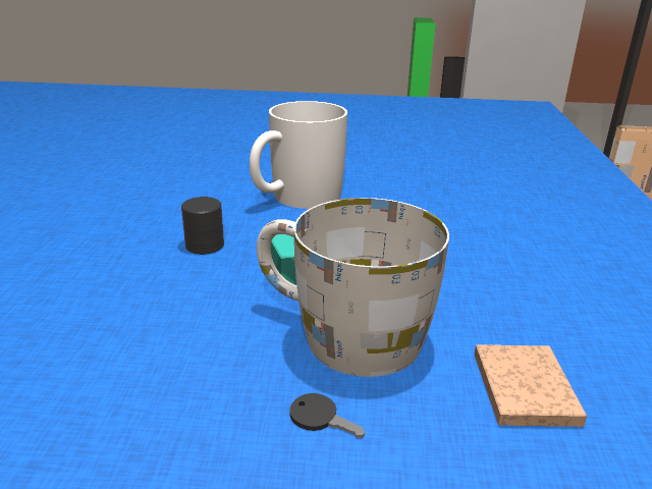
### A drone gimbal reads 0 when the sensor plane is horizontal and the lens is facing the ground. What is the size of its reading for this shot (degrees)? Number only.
62

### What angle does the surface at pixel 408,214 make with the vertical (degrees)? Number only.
0

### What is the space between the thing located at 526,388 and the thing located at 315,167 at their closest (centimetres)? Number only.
25.2

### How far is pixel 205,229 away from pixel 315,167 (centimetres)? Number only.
13.3

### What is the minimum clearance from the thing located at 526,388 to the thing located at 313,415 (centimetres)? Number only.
7.7

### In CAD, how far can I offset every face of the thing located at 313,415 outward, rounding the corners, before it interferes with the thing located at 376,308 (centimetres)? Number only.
2.5

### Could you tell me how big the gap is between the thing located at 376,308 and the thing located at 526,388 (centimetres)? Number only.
3.2

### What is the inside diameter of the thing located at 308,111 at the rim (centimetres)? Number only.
7.3

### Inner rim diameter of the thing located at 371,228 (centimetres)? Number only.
9.3

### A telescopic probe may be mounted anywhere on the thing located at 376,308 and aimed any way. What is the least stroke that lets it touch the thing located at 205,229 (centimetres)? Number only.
9.0

